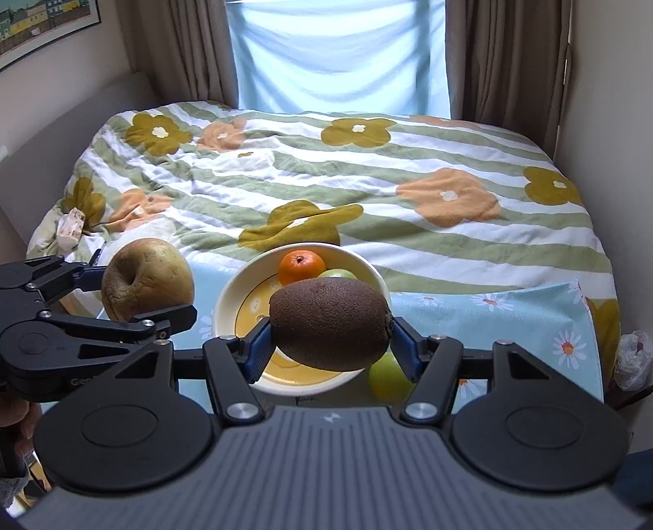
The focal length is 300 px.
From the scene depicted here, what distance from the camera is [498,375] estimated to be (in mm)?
68

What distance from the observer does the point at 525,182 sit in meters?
0.811

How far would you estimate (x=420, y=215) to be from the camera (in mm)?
719

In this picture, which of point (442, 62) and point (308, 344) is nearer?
point (308, 344)

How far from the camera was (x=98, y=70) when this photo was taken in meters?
1.028

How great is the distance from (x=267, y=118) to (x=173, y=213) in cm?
60.5

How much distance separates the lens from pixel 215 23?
3.707ft

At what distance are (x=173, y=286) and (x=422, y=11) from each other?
151.2cm

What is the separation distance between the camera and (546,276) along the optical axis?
535 mm

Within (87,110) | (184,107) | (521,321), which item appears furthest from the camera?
(184,107)

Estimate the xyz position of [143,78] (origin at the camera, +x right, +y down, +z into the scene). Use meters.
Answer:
(-1.063, -0.981, 1.278)

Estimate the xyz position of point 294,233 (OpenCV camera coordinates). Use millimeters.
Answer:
(-85, -40, 714)

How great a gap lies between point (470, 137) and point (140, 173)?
4.186 feet

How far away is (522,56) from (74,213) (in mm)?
1903

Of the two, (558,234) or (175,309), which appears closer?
(175,309)

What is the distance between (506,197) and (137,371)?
0.910m

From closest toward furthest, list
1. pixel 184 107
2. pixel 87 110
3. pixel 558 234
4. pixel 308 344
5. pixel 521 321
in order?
pixel 308 344
pixel 521 321
pixel 558 234
pixel 87 110
pixel 184 107

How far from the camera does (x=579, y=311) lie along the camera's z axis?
11.74 inches

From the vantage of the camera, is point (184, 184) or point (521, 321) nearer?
point (521, 321)

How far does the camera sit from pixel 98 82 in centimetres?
105.8

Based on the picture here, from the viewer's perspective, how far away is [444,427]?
0.054m

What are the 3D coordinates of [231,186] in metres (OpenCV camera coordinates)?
(-0.319, -0.207, 0.933)

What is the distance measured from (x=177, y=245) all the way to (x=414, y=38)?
134.1cm
